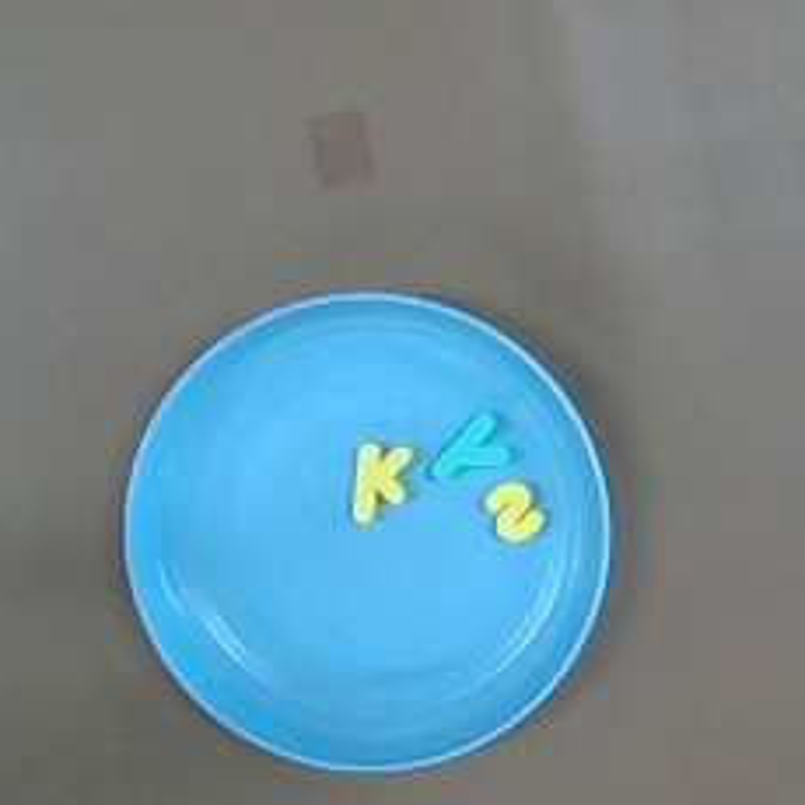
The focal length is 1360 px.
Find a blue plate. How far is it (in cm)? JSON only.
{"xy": [386, 642], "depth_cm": 57.5}
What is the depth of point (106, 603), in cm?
57.6
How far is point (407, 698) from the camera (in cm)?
57.4
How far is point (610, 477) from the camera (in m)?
0.579
